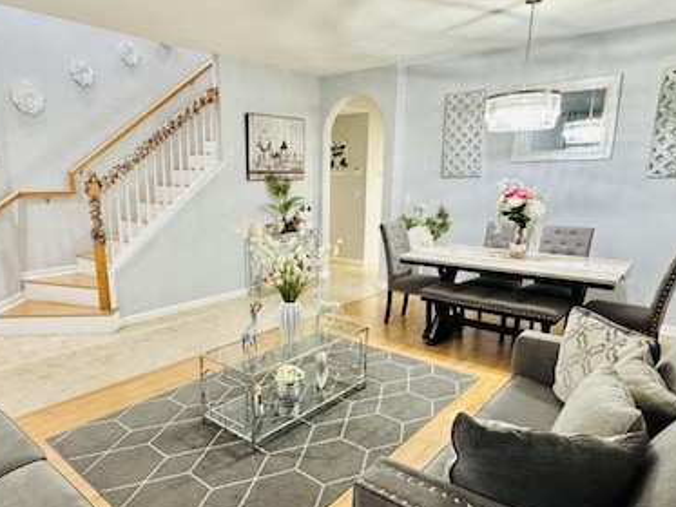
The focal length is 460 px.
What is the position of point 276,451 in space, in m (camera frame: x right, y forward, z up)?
(-0.33, 2.28, -1.03)

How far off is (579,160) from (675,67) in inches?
37.4

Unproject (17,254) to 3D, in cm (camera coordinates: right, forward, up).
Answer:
(-334, 446, -2)

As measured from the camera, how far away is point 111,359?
3395mm

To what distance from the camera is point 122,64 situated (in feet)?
17.3

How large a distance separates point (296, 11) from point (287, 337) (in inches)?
99.7

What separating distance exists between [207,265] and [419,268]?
232cm

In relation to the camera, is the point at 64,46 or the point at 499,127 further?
the point at 64,46

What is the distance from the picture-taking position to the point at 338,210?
789 centimetres

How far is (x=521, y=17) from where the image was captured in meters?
4.03

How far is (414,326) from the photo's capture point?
4.43 m

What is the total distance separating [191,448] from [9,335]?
2.70 meters

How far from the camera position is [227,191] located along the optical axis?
5.19 m

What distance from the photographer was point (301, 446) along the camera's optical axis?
7.72ft

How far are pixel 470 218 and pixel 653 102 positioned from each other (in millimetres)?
1816

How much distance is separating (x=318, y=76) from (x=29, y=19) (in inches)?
129

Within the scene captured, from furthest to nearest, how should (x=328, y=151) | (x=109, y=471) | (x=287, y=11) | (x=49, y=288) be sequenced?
(x=328, y=151)
(x=49, y=288)
(x=287, y=11)
(x=109, y=471)

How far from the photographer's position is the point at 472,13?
12.8 feet

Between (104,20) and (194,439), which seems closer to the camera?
(194,439)

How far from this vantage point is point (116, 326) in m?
4.09

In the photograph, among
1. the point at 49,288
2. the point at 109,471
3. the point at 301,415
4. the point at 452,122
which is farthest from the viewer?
the point at 452,122

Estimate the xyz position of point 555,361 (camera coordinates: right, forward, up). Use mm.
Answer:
(1000, 2247, -517)

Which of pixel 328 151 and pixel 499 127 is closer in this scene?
pixel 499 127
